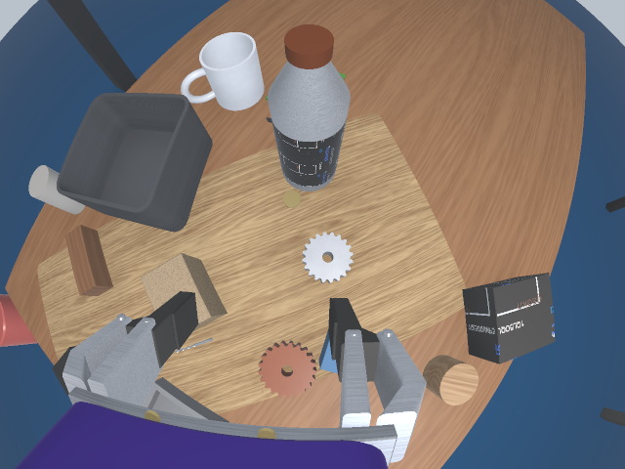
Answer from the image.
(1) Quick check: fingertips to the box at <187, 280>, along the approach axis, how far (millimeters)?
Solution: 88 millimetres.
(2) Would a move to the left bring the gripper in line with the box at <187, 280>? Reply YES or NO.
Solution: YES.
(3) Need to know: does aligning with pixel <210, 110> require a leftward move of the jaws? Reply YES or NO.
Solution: YES.
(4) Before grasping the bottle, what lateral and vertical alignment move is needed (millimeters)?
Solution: Right by 28 millimetres, then up by 125 millimetres.
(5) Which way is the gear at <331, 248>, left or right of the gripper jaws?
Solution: Right.
